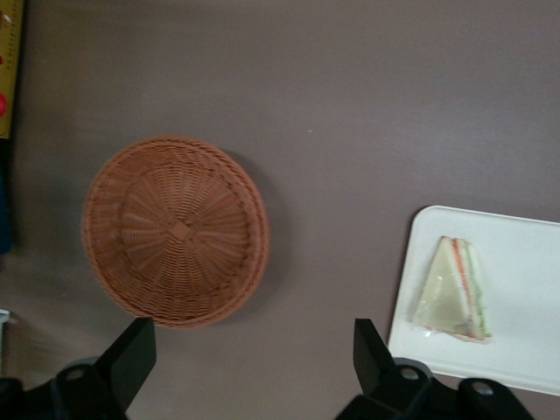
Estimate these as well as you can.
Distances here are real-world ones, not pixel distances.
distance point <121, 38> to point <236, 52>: 186 millimeters
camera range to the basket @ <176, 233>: 547 millimeters
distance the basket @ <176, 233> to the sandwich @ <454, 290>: 444 millimeters
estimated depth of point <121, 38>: 527 millimeters
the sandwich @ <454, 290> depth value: 517 millimeters
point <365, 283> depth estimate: 536 millimeters
